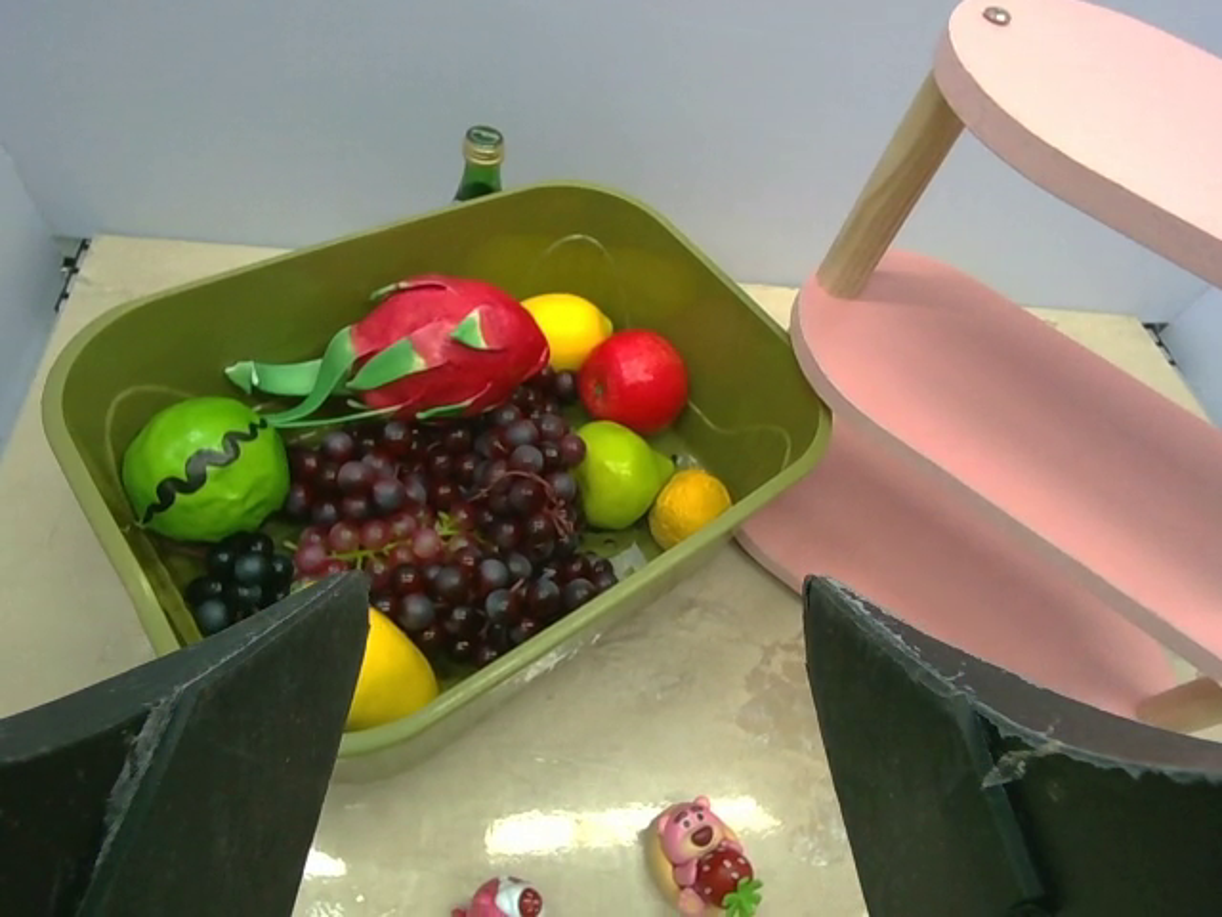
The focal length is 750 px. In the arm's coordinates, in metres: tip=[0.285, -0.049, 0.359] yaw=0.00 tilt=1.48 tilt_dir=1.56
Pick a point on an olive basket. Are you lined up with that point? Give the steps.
Olive basket: at (631, 251)
Spot straight below the gripper: (485, 862)
Offset right in the image ≈ 0.057 m
Offset up in the image ≈ 0.383 m
Image right, in the arm's axes = (cos(yaw), sin(yaw)) = (cos(0.00), sin(0.00)) = (1.000, 0.000)
Image up, in the arm's axes = (-sin(yaw), cos(yaw)) = (0.000, 1.000)
Move = offset right × image right + offset up × image up = 0.057 × (1.000, 0.000) + 0.383 × (0.000, 1.000) = (0.057, 0.383) m
New position = tip + move = (0.285, -0.049) + (0.057, 0.383) = (0.342, 0.334) m
Length of the move = √(0.057² + 0.383²) = 0.387 m
Lined up (within 0.02 m)? 0.387 ≥ 0.02, so no
